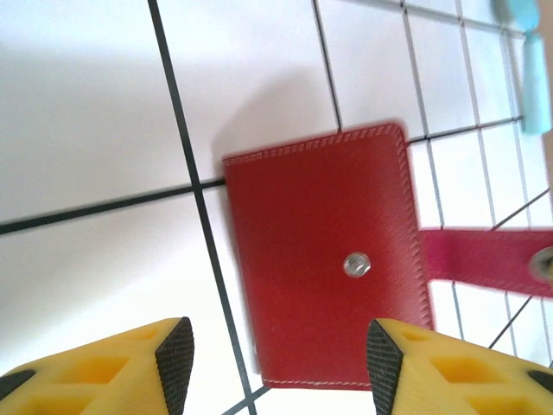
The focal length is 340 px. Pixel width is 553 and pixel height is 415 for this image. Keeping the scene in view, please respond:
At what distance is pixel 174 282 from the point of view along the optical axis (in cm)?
13.8

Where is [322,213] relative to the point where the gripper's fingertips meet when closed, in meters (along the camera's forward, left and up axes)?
(0.041, -0.017, 0.032)

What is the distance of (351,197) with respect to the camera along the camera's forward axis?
0.428ft

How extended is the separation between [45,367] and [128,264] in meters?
0.07

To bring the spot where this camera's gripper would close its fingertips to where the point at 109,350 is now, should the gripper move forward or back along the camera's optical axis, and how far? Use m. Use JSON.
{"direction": "back", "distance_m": 0.023}

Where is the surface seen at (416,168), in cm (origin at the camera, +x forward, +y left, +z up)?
(25.2, -10.5, 3.1)

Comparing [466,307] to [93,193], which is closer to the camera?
[93,193]

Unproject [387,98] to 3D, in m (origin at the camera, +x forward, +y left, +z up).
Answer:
(0.236, -0.078, 0.077)

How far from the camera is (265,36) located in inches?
6.85

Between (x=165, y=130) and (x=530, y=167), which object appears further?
(x=530, y=167)

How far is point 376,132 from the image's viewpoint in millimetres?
124

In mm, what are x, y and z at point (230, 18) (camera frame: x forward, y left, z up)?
(162, 21, 91)

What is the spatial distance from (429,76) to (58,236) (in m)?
0.28

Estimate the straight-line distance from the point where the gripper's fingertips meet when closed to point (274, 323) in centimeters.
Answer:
5.9

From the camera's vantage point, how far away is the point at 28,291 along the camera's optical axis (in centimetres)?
10.9

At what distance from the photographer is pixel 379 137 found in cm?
12.4

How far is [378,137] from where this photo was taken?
0.12 m

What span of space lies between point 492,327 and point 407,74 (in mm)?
244

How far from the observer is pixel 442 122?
0.28 meters

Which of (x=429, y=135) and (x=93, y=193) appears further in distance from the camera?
(x=429, y=135)

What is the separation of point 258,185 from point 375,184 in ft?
0.15

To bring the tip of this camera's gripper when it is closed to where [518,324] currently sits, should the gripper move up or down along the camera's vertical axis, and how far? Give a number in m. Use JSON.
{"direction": "down", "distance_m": 0.088}

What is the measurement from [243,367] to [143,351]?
96 mm

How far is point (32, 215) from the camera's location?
11.1 centimetres

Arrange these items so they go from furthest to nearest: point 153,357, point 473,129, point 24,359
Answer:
point 473,129
point 24,359
point 153,357

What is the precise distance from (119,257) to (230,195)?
5.1cm

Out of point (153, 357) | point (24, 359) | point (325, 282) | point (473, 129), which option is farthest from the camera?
point (473, 129)
